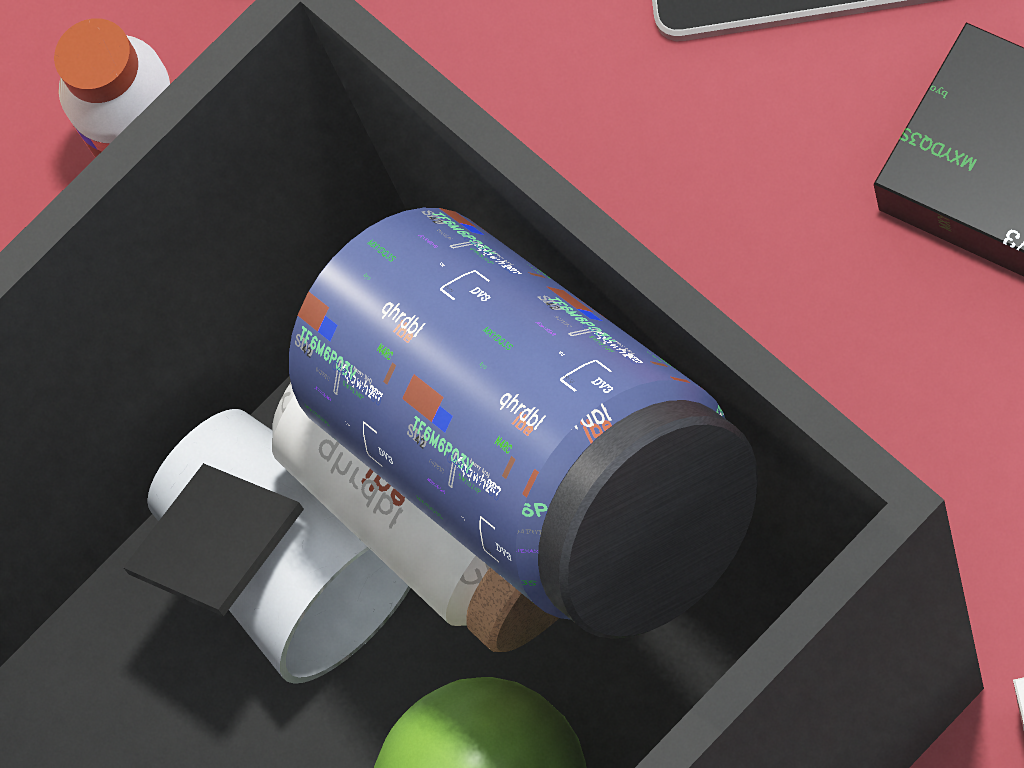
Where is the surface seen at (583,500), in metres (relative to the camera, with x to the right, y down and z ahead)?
(0.022, 0.036, 1.182)

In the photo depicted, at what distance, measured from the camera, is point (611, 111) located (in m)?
1.52

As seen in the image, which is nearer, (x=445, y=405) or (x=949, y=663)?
(x=445, y=405)

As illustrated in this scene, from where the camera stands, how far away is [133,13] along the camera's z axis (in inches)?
61.86

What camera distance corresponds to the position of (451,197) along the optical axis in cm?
138.2

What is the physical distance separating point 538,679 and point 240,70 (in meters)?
0.27

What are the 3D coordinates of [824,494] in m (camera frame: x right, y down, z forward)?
(0.105, 0.037, 1.280)

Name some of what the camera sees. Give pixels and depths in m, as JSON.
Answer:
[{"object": "jar", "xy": [523, 422], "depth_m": 1.202}]

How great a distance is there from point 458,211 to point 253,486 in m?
0.13

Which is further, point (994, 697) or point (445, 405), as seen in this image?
point (994, 697)

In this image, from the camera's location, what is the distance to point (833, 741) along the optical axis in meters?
1.30

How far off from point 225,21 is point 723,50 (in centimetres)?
20.7

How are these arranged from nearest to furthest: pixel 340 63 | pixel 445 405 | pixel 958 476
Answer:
pixel 445 405, pixel 340 63, pixel 958 476

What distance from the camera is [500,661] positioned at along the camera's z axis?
4.734 feet

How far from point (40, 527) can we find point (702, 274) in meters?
0.28

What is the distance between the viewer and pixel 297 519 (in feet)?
4.60

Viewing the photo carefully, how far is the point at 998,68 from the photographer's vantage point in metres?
1.47

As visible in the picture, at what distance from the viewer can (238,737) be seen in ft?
4.76
